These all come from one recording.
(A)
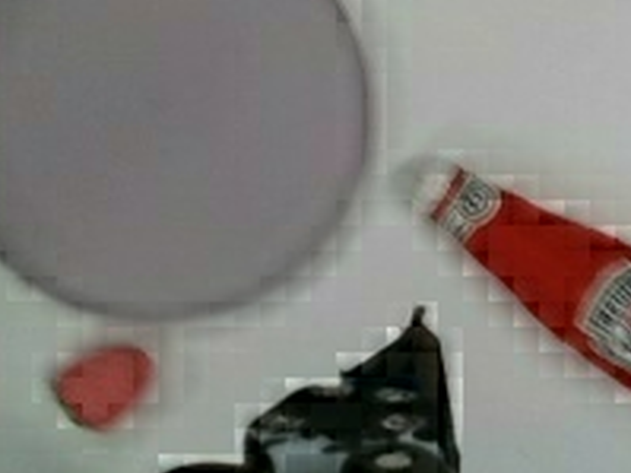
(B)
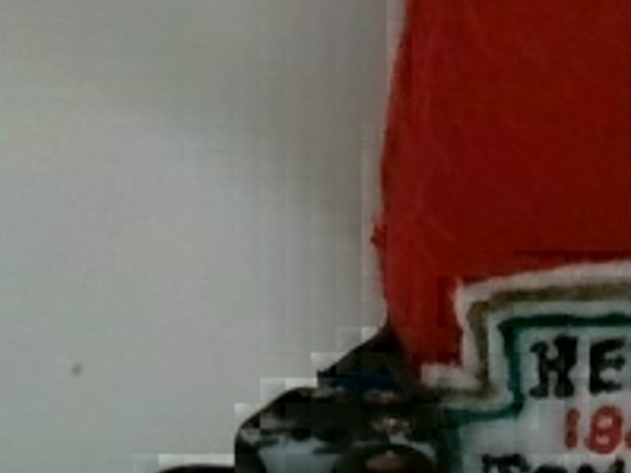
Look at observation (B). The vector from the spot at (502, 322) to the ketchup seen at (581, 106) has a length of 1.4 in.
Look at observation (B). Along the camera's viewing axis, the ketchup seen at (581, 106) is 5.9 in out.
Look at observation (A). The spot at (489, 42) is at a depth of 21.4 in.
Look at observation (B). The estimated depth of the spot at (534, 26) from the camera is 5.9 in.
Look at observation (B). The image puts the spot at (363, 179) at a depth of 8.3 in.
